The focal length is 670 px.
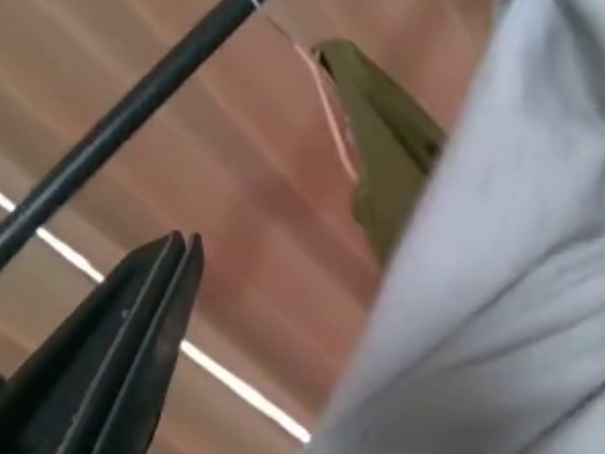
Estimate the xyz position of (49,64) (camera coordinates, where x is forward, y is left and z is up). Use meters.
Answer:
(0.667, 0.231, 0.151)

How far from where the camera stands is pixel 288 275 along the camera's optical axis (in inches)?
33.58

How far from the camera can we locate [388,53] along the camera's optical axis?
859 millimetres

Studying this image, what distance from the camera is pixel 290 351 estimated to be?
87.5 centimetres

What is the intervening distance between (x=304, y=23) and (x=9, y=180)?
360 millimetres

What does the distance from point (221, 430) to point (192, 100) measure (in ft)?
1.341

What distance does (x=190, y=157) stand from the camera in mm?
756

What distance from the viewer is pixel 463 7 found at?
0.900 metres

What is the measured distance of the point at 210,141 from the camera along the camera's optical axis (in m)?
0.765

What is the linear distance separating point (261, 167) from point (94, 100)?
0.199 metres

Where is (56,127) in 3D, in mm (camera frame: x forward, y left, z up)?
(686, 234, 95)

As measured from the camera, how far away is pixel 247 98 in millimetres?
776

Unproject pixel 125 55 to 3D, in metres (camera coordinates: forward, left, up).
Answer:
(0.704, 0.172, 0.169)

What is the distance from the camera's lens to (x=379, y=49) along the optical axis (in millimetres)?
855

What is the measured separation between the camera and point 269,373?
34.12 inches

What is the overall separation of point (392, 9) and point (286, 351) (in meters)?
0.458
